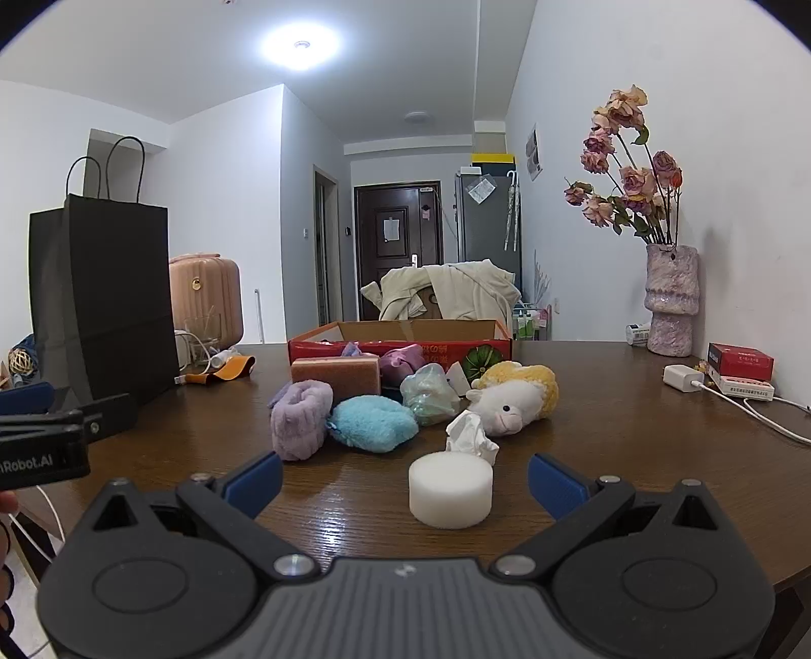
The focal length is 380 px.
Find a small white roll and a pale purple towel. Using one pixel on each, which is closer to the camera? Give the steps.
Small white roll: at (449, 486), depth ≈ 22.5 cm
Pale purple towel: at (299, 415), depth ≈ 31.0 cm
Compare the depths: 22.5 < 31.0
Closer: small white roll
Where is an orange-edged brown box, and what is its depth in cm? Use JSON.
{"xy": [477, 344], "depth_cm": 48.7}
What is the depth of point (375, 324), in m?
0.73
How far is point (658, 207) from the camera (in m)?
0.59
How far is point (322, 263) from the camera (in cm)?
388.9
